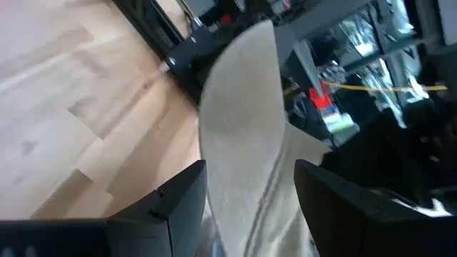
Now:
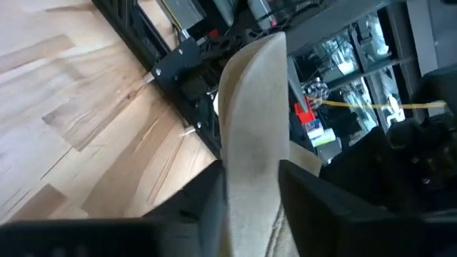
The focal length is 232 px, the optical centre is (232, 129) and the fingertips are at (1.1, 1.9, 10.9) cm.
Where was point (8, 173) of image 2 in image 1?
[41, 160]
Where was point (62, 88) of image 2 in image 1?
[84, 80]
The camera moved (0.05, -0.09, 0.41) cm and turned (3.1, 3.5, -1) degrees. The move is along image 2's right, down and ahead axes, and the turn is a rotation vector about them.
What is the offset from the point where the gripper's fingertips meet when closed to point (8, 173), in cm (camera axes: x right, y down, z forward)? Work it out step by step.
In image 1: (41, 160)
Lens distortion: small
With the camera's turn undone = (41, 160) rotated by (-3.1, -3.5, 1) degrees = (13, 171)
Disparity in x = 13 - 8 = 5 px, too small to triangulate
Estimated depth: about 17.3 cm
Right of the camera: about -17.0 cm
Down from the camera: about 3.4 cm
From the fingertips = (right, down, depth) - fingertips = (-17.0, 3.4, 17.3) - (1.1, 1.9, 10.9) = (-18.1, 1.5, 6.4) cm
Between the fingers? no
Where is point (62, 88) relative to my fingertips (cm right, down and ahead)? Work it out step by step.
In image 1: (84, 80)
Lens distortion: small
With the camera's turn undone = (84, 80) rotated by (-3.1, -3.5, 1) degrees = (66, 88)
Disparity in x = 66 - 62 = 4 px, too small to triangulate
Estimated depth: about 23.6 cm
Right of the camera: about -17.6 cm
Down from the camera: about -4.1 cm
From the fingertips = (right, down, depth) - fingertips = (-17.6, -4.1, 23.6) - (1.1, 1.9, 10.9) = (-18.7, -6.0, 12.7) cm
Between the fingers? no
